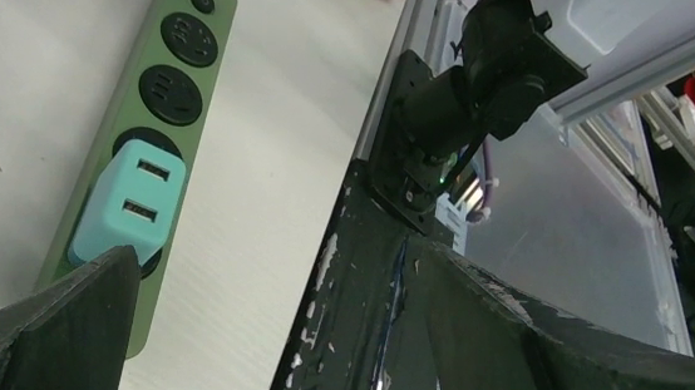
Q: If the green plastic power strip at (178, 48) were pushed to the right in the image, would it end up nearer the photo's centre?
(a) yes
(b) no
A: (a)
Q: If an ultrasonic sensor beside the lens pinged both, which echo would return first: the teal boxy USB plug at (134, 198) or the green plastic power strip at (178, 48)?
(a) the teal boxy USB plug
(b) the green plastic power strip
A: (a)
Q: Moving straight at a fixed speed, which of the teal boxy USB plug at (134, 198) or the green plastic power strip at (178, 48) would take the camera fewer seconds to touch?
(a) the teal boxy USB plug
(b) the green plastic power strip
A: (a)
